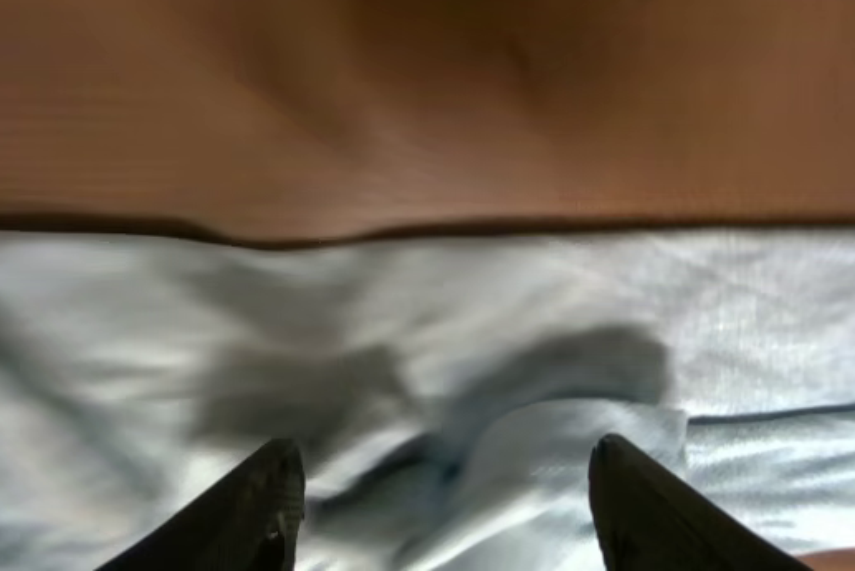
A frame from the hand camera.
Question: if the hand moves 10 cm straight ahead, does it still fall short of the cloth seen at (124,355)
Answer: No

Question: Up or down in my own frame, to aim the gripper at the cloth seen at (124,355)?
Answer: Down

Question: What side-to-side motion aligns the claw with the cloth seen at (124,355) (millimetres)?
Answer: Left by 103 mm

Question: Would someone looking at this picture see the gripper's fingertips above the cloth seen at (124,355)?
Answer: No

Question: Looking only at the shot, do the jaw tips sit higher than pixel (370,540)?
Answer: Yes

